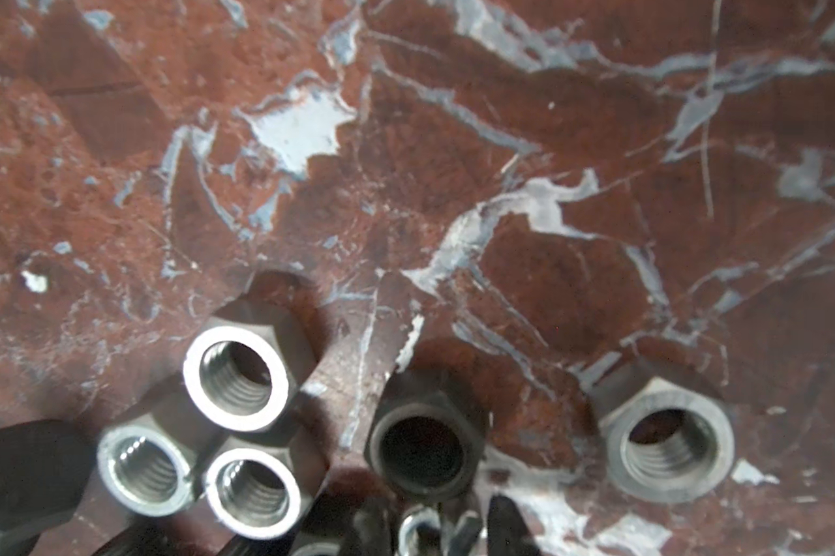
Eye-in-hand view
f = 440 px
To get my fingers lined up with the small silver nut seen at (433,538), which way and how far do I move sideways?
Right 0.001 meters
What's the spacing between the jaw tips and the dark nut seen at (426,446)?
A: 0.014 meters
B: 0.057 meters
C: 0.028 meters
A: 0.014 meters
